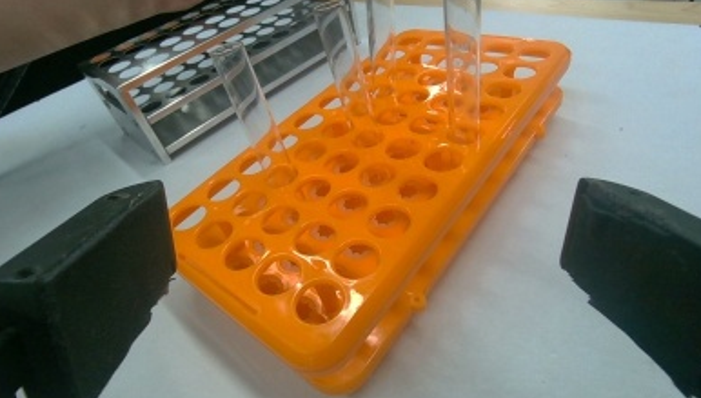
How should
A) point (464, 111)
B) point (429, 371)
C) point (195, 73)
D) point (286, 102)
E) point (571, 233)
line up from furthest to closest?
point (286, 102)
point (195, 73)
point (464, 111)
point (429, 371)
point (571, 233)

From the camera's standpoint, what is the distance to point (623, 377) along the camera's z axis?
154mm

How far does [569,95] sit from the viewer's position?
28.9 centimetres

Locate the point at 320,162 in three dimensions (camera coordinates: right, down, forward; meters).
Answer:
(-0.016, -0.019, 0.204)

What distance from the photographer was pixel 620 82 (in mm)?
288

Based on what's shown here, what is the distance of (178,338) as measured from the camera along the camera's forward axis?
201 mm

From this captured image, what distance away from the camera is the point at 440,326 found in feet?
0.59

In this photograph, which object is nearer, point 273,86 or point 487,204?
point 487,204

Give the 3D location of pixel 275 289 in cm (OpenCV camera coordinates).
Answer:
(-3.1, 3.7, 16.1)

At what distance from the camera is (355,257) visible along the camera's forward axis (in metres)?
0.16

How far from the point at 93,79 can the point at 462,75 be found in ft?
0.97

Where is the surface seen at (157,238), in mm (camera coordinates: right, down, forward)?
(-40, 8, 81)

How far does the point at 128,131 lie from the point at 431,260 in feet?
1.03

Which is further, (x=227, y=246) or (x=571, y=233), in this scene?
(x=227, y=246)

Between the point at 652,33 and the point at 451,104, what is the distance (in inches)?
10.16

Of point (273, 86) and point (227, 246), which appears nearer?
point (227, 246)

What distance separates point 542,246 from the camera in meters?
0.20

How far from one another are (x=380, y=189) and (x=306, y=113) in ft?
0.30

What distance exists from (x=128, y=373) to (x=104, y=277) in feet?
0.53

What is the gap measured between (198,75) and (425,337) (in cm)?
28.3

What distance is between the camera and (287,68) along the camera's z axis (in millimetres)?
379

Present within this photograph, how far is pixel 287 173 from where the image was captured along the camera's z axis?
0.680ft

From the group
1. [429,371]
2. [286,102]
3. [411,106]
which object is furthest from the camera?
[286,102]
